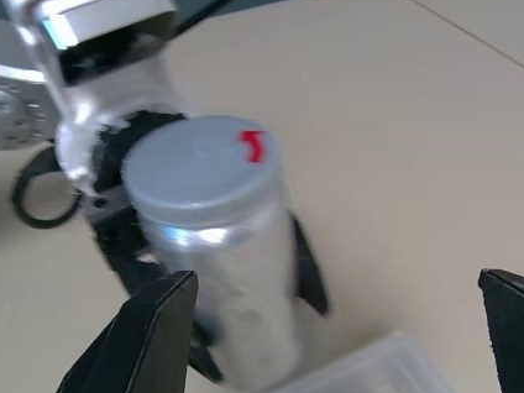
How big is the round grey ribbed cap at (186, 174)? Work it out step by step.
Actual size ≈ 4.4 cm
Edges: (124, 185), (279, 159)
Size in pixels = √((279 - 124)² + (185 - 159)²) = 157 px
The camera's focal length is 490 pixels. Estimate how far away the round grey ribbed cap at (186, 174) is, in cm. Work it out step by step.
Distance from the camera = focal length · actual size / size in pixels = 490 · 4.4 / 157 = 13.7 cm
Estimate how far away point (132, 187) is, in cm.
13.4
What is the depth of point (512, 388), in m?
0.104
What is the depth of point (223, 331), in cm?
16.7
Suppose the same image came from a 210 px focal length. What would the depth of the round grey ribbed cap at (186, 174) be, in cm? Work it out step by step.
Distance from the camera = focal length · actual size / size in pixels = 210 · 4.4 / 157 = 5.9 cm
